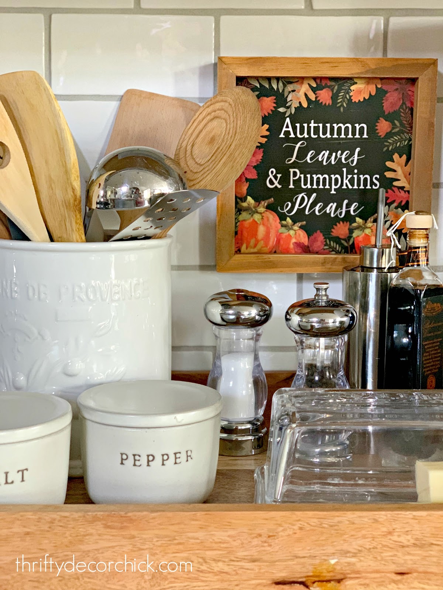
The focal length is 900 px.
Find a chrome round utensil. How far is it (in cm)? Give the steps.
Position in the image: (132, 179)
Opposite edges: (87, 188), (179, 169)
Size in the image = √((179 − 87)² + (188 − 169)²) = 94 px
True size ≈ 7.6 cm
Depth = focal length × true size / size in the image = 900 × 7.6 / 94 = 72.8 cm
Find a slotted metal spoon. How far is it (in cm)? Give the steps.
Position in the image: (165, 214)
Opposite edges: (109, 240), (217, 191)
Size in the image = √((217 − 109)² + (240 − 191)²) = 119 px
True size ≈ 9.4 cm
Depth = focal length × true size / size in the image = 900 × 9.4 / 119 = 71.1 cm
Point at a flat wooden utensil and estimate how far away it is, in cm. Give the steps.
Position in the image: (218, 141)
Opposite edges: (162, 237), (249, 90)
Size in the image = √((249 − 162)² + (237 − 90)²) = 171 px
True size ≈ 15.2 cm
Depth = focal length × true size / size in the image = 900 × 15.2 / 171 = 80.0 cm
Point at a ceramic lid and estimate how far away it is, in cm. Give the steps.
Position in the image: (149, 403)
Opposite edges: (78, 404), (221, 403)
Size in the image = √((221 − 78)² + (404 − 403)²) = 143 px
True size ≈ 10.6 cm
Depth = focal length × true size / size in the image = 900 × 10.6 / 143 = 66.7 cm
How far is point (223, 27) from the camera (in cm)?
86.9
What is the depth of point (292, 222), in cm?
88.9
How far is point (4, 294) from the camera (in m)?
0.718
